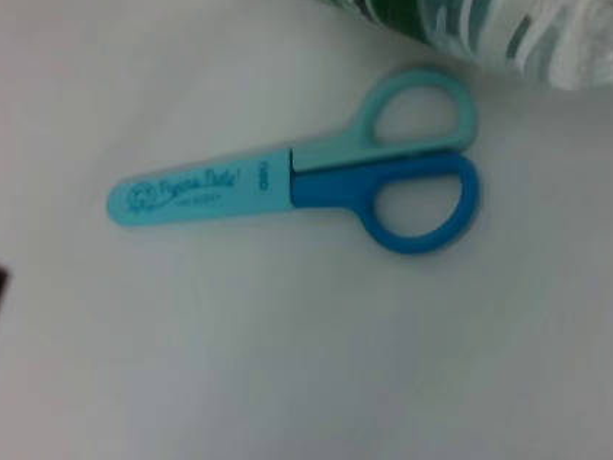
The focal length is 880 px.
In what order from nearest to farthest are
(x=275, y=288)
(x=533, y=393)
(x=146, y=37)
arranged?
(x=533, y=393) < (x=275, y=288) < (x=146, y=37)

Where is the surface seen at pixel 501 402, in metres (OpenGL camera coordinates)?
(0.049, -0.044, -0.220)

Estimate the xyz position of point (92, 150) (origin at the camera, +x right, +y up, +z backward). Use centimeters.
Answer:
(-7.1, 2.6, -30.0)

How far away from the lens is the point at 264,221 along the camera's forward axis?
26.4 centimetres

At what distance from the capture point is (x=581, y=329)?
0.215m

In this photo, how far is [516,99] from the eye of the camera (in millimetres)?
235

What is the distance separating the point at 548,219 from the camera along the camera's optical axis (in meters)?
0.225

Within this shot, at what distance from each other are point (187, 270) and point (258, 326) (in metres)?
0.032

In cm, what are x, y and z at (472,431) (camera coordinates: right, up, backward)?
(4.2, -5.2, -22.2)

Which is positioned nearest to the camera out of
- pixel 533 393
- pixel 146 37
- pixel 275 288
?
pixel 533 393

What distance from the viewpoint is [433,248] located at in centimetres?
23.4

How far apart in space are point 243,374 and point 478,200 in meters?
0.084

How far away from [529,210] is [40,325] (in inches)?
6.47

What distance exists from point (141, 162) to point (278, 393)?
0.091 metres

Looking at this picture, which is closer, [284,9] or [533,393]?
[533,393]

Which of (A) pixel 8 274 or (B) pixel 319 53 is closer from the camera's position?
(B) pixel 319 53

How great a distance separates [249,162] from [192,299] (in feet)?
0.149

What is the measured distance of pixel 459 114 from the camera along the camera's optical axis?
240mm

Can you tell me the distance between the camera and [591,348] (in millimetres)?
213

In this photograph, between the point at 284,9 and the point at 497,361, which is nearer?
the point at 497,361

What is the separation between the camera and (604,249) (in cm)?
21.7

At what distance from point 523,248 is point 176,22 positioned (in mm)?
140

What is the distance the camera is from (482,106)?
0.786ft
